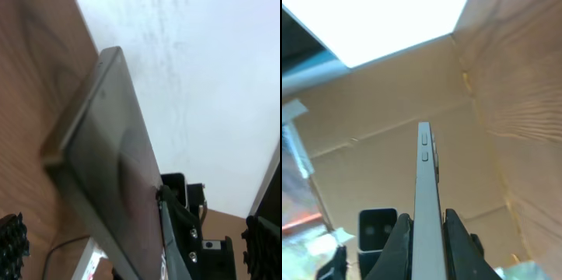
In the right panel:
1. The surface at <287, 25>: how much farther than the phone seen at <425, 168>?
Roughly 59.1 cm
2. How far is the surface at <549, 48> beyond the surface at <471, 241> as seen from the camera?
Roughly 29.8 cm
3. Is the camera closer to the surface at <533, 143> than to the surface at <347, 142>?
Yes
